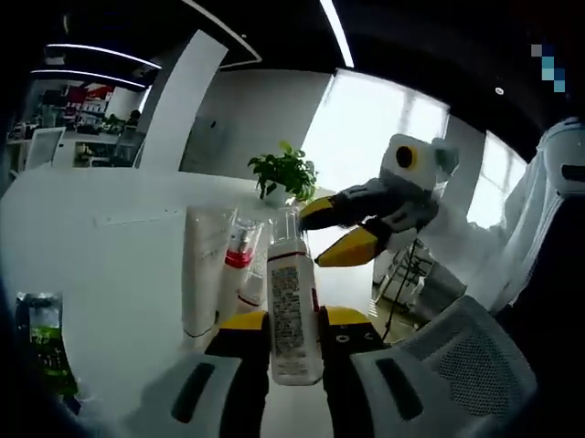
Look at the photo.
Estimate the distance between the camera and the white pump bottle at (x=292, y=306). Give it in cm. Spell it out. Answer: Ten centimetres
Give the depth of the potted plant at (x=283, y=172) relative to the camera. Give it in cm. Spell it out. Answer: Ninety-eight centimetres
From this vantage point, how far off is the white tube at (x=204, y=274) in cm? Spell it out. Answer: Fifteen centimetres
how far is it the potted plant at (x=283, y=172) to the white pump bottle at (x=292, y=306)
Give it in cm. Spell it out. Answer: Ninety-three centimetres
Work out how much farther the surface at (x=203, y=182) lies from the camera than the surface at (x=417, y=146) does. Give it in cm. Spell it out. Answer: Eighty-three centimetres
